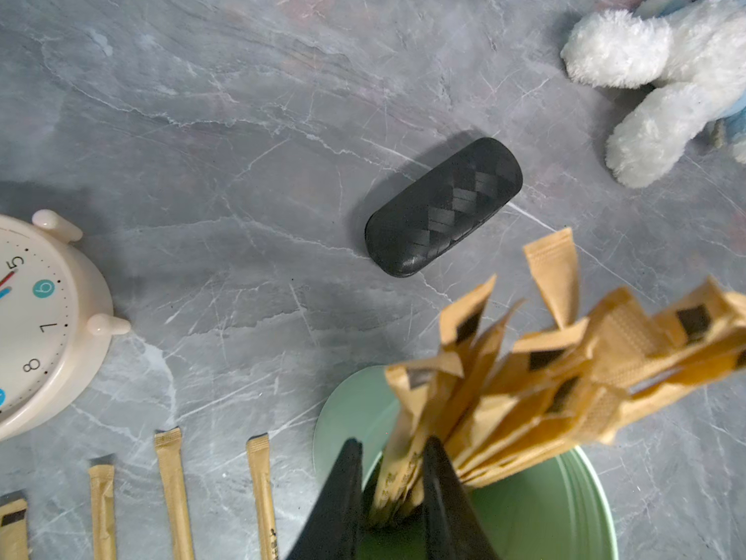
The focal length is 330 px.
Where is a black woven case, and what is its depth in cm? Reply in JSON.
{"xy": [450, 200], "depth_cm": 27.1}
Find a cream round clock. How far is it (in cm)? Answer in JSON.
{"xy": [27, 322], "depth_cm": 19.1}
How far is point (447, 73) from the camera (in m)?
0.35
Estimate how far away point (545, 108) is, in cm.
37.6
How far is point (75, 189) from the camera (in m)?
0.23
